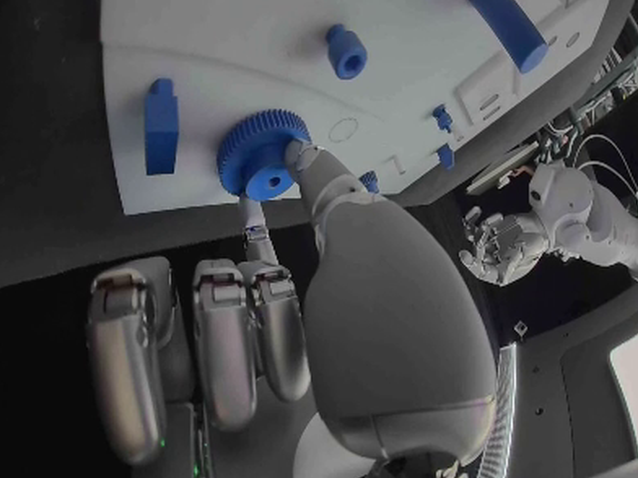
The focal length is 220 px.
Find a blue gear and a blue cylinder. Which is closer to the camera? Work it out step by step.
Blue gear: pixel (251, 158), depth ≈ 12.3 cm
Blue cylinder: pixel (345, 51), depth ≈ 6.4 cm
Depths: 6.4 < 12.3
Answer: blue cylinder
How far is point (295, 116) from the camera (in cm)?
12.2
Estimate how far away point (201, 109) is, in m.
0.09
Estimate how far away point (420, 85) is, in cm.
12.9
